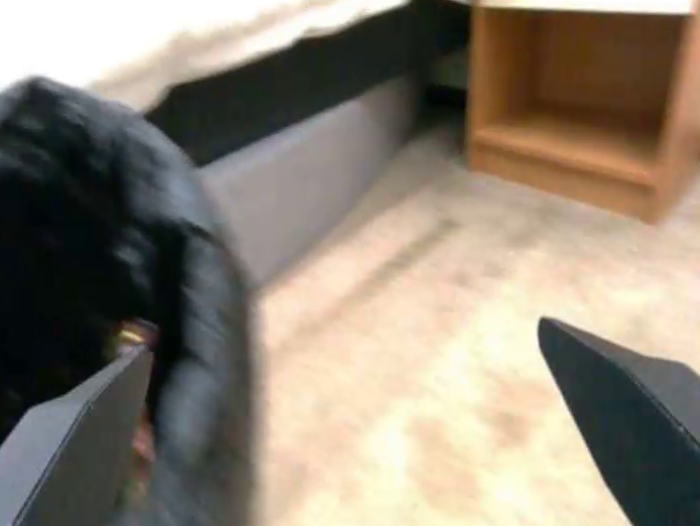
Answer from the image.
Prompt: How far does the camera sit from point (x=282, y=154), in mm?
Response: Approximately 831 millimeters.

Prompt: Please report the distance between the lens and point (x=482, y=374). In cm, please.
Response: Point (x=482, y=374) sits about 67.5 centimeters away.

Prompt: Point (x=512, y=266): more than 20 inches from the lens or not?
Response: yes

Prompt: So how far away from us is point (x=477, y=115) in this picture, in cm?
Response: I'd say 113.7 centimeters.

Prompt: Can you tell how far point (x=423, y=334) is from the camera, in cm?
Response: 74.4 centimeters or so.

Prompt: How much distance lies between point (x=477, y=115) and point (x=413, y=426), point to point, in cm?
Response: About 69.1 centimeters.

